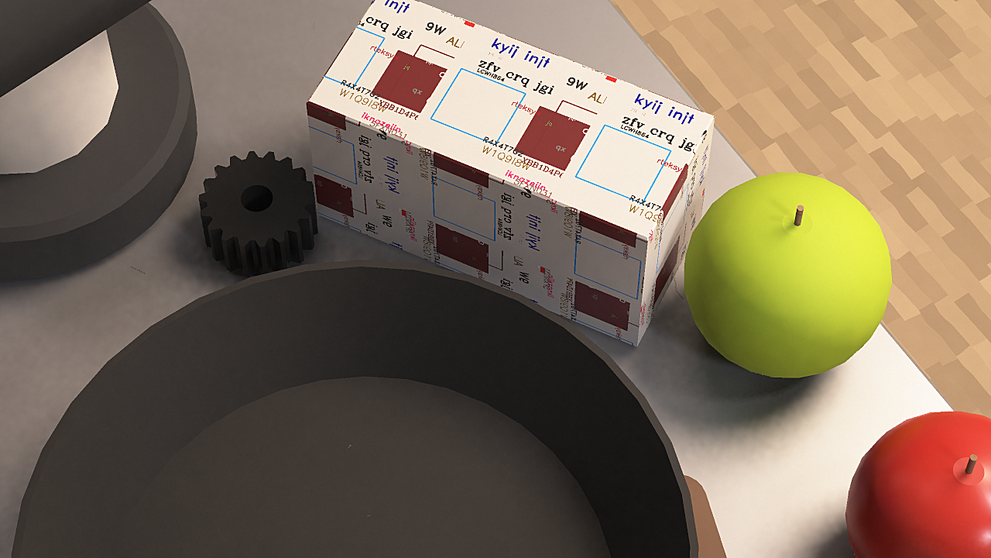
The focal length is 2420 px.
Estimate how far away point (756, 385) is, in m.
0.934
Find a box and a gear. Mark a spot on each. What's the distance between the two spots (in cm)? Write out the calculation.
Box: at (509, 164), depth ≈ 89.3 cm
Gear: at (258, 214), depth ≈ 94.8 cm
Offset across the image ≈ 9.9 cm
Depth offset = 94.8 - 89.3 = 5.5 cm
Distance = √(offset across the image² + depth offset²) = √(9.9² + 5.5²) = 11.3 cm
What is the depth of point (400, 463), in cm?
90.9
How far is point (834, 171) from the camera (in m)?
2.013
